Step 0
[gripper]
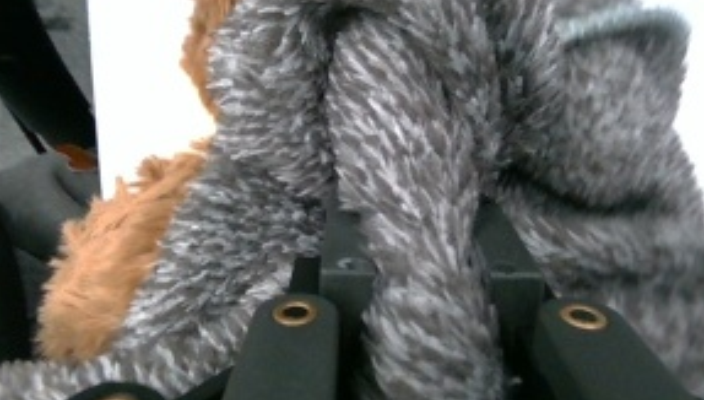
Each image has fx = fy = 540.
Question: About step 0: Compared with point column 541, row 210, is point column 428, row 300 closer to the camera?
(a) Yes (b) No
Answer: (a) Yes

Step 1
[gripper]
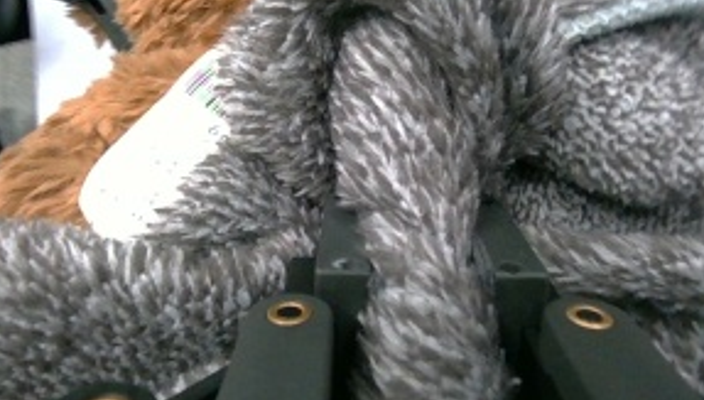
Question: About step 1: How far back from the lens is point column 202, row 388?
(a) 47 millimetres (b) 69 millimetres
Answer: (b) 69 millimetres

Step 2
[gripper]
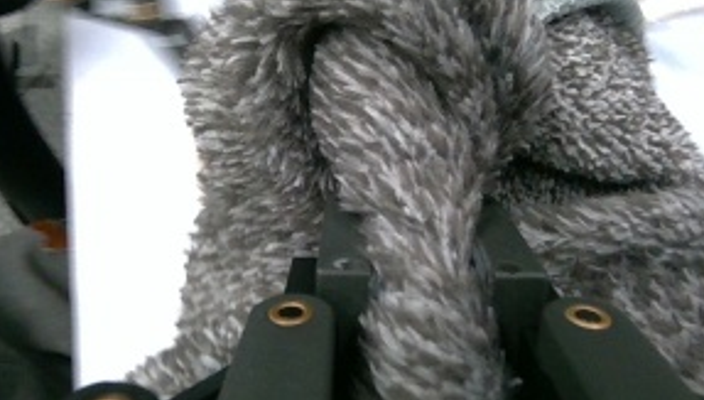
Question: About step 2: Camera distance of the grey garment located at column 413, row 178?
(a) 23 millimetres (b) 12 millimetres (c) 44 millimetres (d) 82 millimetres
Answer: (d) 82 millimetres

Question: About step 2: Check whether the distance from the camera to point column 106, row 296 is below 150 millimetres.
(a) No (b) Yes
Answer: (a) No

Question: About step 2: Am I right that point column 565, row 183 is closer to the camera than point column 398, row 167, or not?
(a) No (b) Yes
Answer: (a) No

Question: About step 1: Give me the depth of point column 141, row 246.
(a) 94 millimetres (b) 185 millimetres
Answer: (a) 94 millimetres

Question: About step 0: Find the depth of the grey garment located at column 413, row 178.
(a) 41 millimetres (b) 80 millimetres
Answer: (b) 80 millimetres

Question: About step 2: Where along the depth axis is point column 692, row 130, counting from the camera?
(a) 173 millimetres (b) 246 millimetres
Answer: (b) 246 millimetres

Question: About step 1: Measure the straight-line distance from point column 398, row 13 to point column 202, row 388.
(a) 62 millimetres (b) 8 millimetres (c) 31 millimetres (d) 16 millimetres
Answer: (a) 62 millimetres

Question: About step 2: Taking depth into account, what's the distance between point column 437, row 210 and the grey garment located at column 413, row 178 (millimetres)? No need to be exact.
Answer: 6 millimetres

